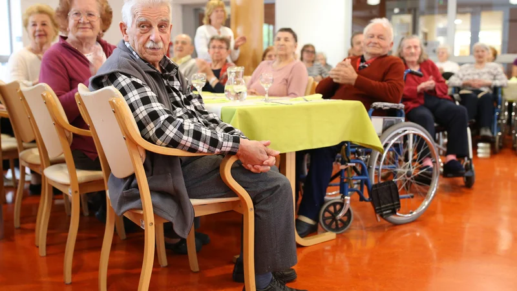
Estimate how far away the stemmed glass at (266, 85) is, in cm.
271.7
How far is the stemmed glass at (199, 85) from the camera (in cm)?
278.1
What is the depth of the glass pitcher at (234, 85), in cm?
261.3
